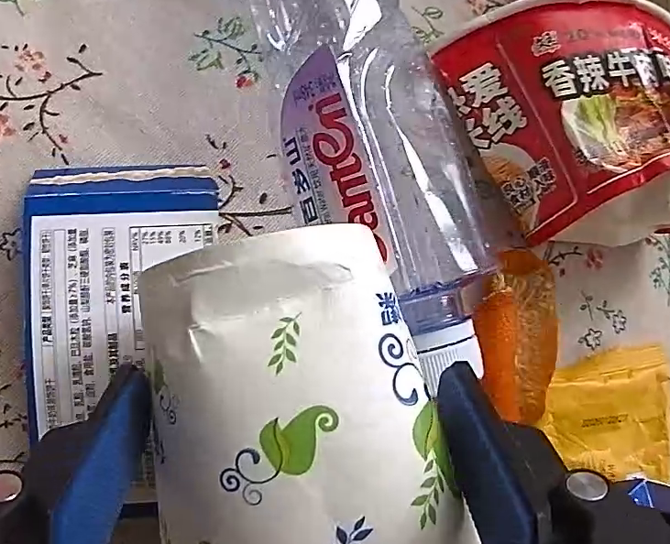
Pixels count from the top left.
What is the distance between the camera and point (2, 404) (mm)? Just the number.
141

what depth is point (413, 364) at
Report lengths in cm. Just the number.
10.3

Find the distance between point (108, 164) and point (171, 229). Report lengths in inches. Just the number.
1.5

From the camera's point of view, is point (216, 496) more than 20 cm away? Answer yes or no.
No

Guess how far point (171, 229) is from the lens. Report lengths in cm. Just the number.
15.0

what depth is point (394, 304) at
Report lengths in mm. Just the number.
106

